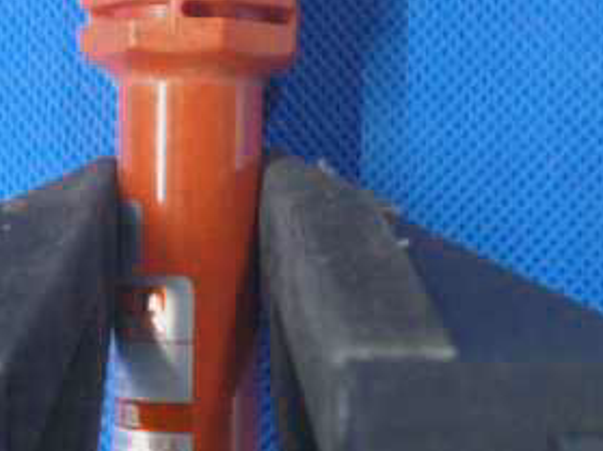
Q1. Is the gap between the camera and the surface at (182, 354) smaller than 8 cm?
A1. No

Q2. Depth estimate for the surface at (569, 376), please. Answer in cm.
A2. 8.8

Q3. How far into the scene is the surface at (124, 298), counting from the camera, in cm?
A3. 15.4

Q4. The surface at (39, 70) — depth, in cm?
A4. 16.6

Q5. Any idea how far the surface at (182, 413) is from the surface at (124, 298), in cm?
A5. 1.4

